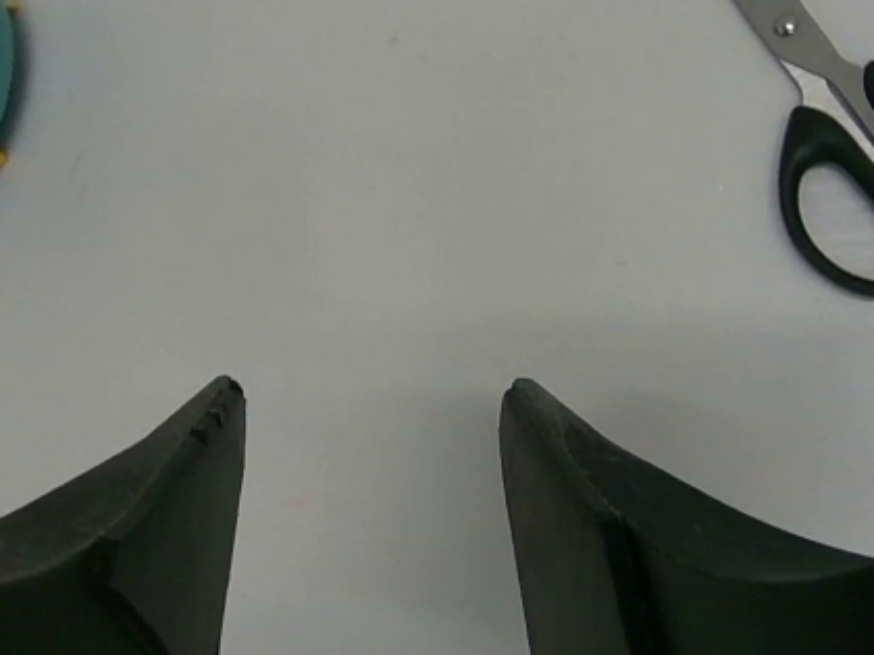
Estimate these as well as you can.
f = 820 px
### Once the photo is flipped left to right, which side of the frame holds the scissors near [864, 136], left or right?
Left.

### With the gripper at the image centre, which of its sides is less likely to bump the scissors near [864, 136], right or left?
Left.

